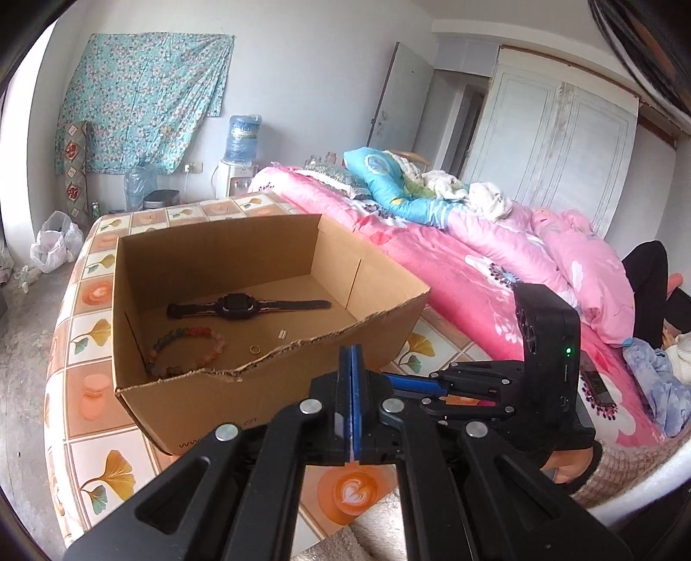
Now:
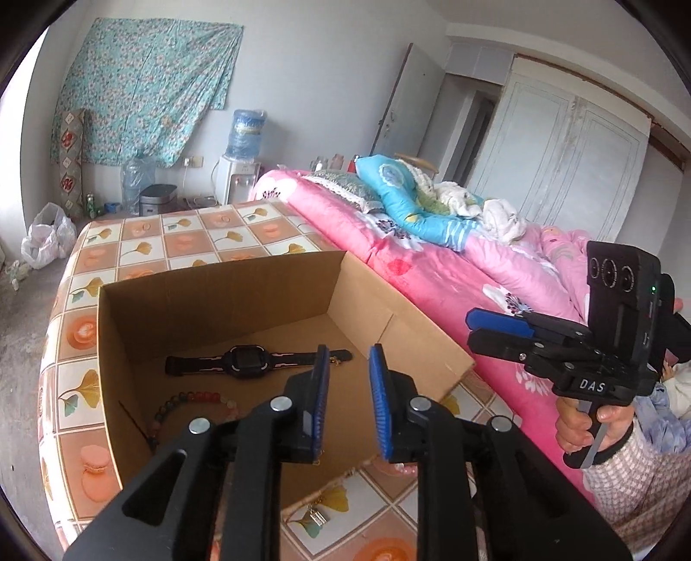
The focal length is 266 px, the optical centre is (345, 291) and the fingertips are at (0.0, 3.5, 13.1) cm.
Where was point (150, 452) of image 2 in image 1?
[146, 376]
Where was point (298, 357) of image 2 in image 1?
[280, 303]
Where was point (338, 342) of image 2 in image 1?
[319, 294]
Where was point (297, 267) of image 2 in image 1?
[281, 228]
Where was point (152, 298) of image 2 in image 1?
[160, 253]
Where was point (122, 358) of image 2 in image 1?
[130, 302]
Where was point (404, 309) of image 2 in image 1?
[370, 253]
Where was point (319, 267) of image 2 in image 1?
[300, 228]
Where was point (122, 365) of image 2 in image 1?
[131, 307]
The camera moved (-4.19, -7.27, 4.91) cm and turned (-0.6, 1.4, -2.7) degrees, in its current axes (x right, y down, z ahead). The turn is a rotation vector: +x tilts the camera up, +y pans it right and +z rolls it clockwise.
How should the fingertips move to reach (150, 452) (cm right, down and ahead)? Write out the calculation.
Match in image 1: (146, 376)
Lens distortion: too large to triangulate
Estimated depth ≈ 15.5 cm
Right of the camera ≈ -17.4 cm
Down from the camera ≈ 14.4 cm
Offset = (right, down, depth) − fingertips = (-17.4, 14.4, 15.5) − (0.0, 3.5, 13.1) = (-17.4, 10.9, 2.4) cm
Is that point where the fingertips would close? no
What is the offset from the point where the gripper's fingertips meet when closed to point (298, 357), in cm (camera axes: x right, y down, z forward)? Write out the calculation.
Match in image 1: (280, 303)
Lens distortion: small
With the camera's turn undone = (280, 303) rotated by (0.6, -1.4, 2.7) degrees = (273, 297)
Parallax in y = 297 − 357 = -60 px
Pixels from centre = 297 − 291 = 6 px
Depth = (focal length × move down − pixels from centre × move ahead) / parallax = (266 × (-7.27) − 6 × 4.91) / (-60) = (-1933.82 − 29.46) / (-60) = -1963.28 / (-60) = 32.7 cm
Right of the camera ≈ -6.1 cm
Down from the camera ≈ 8.4 cm
Offset = (right, down, depth) − fingertips = (-6.1, 8.4, 32.7) − (0.0, 3.5, 13.1) = (-6.1, 4.9, 19.6) cm
Is that point where the fingertips would close? no
